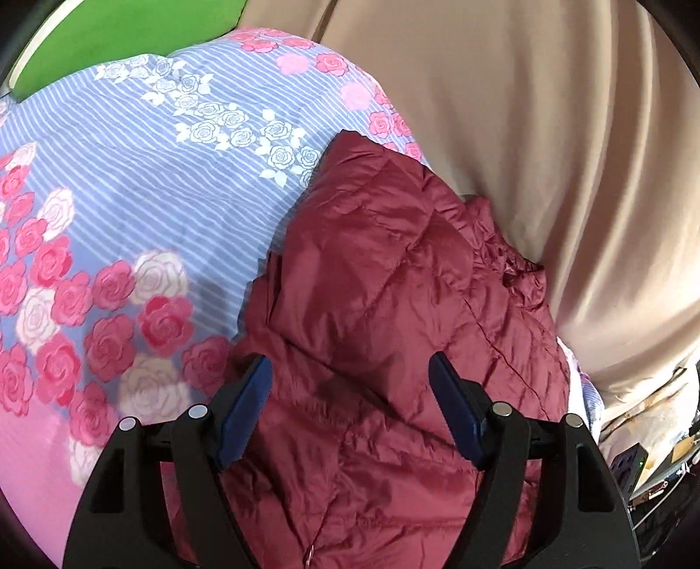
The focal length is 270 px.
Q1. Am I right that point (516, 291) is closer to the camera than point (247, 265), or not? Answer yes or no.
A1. no

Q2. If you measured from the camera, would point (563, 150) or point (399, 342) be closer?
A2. point (399, 342)

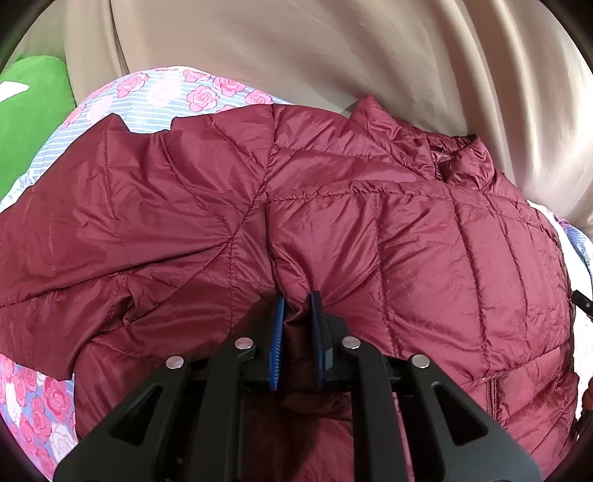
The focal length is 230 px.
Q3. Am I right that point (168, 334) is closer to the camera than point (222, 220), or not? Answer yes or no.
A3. yes

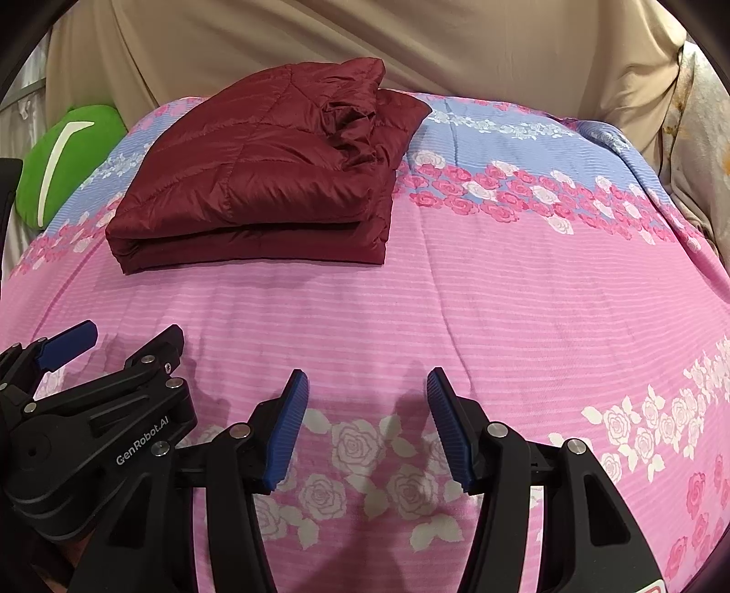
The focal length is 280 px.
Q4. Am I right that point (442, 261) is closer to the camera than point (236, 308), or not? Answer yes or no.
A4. no

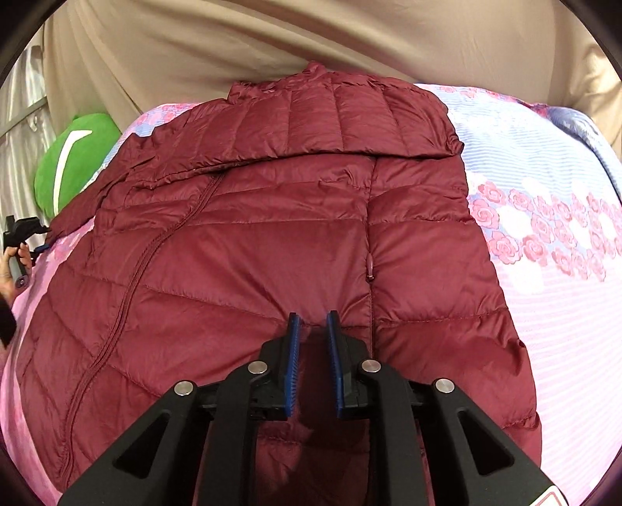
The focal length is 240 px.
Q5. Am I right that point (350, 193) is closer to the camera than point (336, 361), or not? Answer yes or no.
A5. no

